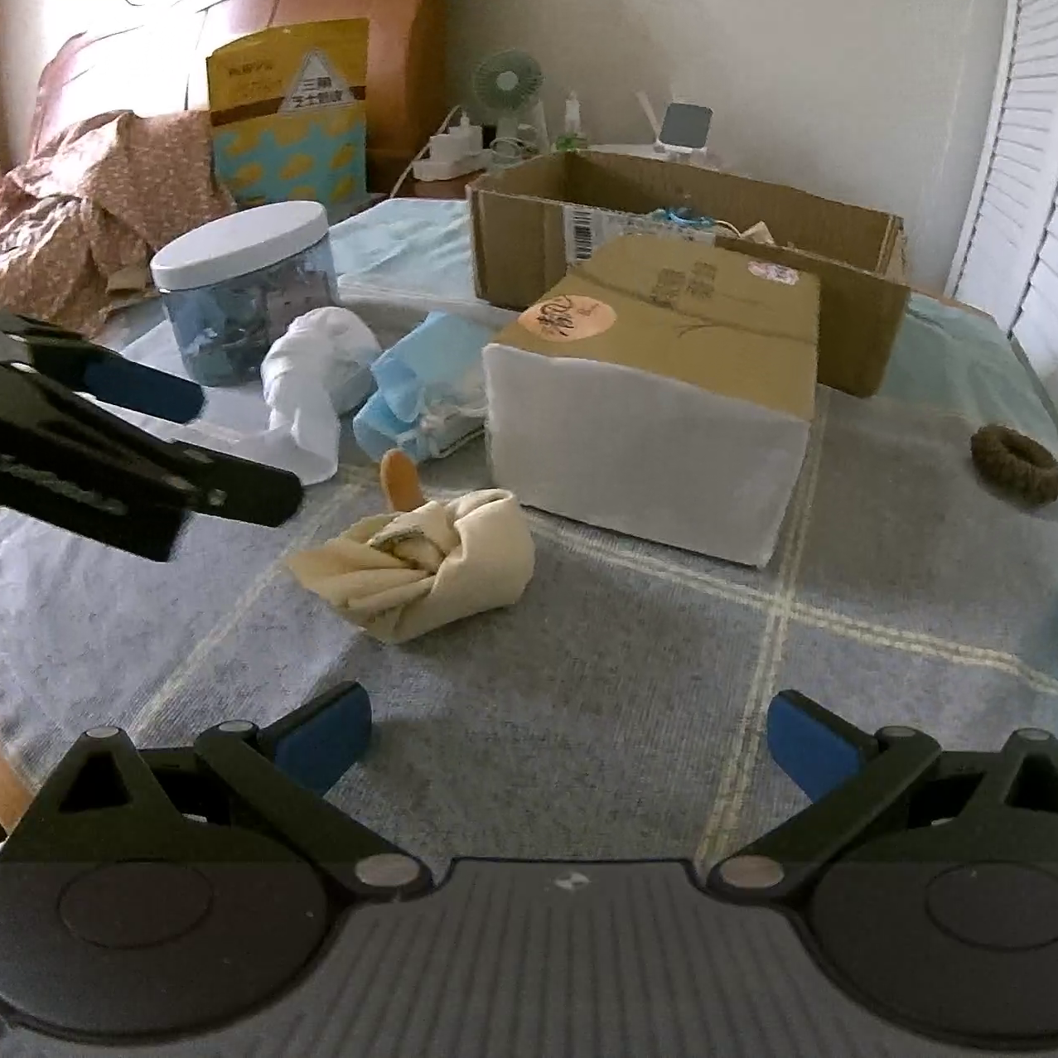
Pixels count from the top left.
How long is the knotted cream cloth at <401, 573> in reality? 2.2 inches.
how wide the knotted cream cloth at <401, 573> is? 1.3 inches.
nearer the camera? the knotted cream cloth at <401, 573> or the brown scrunchie at <1017, 465> The knotted cream cloth.
what is distance of the cardboard box at <649, 398> to the camera 6.4 inches.
